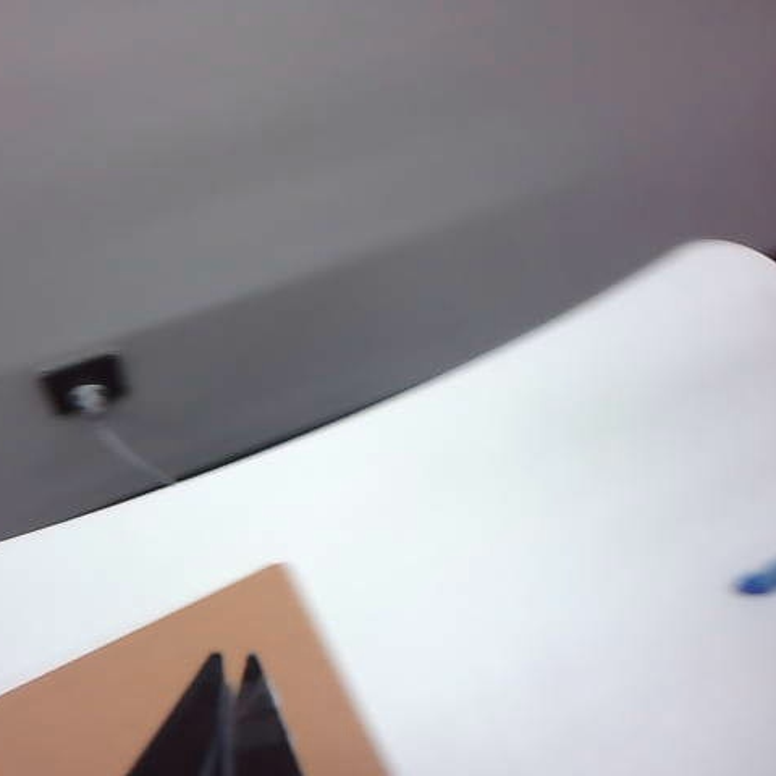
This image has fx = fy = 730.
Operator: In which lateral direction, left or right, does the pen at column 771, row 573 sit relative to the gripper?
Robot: Right.
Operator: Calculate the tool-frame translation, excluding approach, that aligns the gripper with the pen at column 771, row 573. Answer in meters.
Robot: Right by 0.277 m / down by 0.217 m.
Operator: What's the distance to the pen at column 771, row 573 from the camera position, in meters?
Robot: Approx. 0.423 m.
